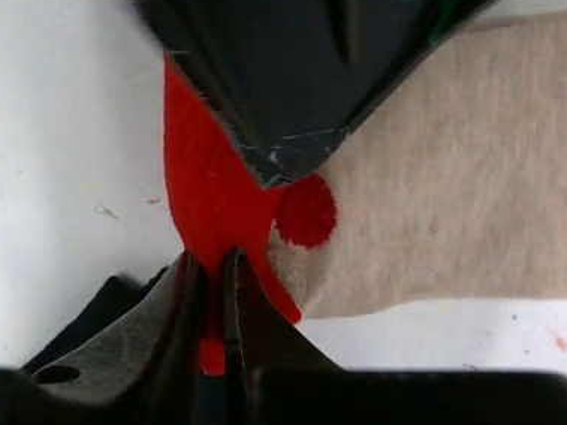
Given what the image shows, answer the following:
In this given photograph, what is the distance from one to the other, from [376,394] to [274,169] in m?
0.086

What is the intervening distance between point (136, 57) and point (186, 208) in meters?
0.050

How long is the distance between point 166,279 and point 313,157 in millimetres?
39

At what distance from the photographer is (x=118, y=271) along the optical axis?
17.7cm

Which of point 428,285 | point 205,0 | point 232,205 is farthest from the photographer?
point 428,285

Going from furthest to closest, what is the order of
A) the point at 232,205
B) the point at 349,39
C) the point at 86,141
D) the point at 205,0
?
the point at 86,141, the point at 232,205, the point at 349,39, the point at 205,0

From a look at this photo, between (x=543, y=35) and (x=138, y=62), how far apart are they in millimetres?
106

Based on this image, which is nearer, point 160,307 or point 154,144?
point 160,307

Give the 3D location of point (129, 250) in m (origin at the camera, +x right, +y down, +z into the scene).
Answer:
(-0.047, 0.012, 0.175)

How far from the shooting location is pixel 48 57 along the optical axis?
0.153 metres

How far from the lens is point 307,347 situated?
0.288ft

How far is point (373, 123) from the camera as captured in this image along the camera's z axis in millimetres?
158

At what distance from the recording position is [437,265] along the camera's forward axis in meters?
0.180

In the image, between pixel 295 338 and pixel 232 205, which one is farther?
pixel 232 205

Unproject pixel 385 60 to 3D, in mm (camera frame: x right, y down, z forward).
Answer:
(17, -25, 98)

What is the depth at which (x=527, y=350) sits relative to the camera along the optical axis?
192mm

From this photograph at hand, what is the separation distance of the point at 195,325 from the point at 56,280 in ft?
0.246

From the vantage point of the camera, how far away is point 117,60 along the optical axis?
0.506 feet

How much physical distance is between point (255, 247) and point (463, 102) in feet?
0.224

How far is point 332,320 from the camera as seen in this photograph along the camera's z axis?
0.186 m

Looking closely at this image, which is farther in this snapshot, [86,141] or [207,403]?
[207,403]

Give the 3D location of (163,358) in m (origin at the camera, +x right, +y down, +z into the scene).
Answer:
(-0.019, 0.023, 0.090)

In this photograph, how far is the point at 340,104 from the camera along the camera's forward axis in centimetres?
10.4
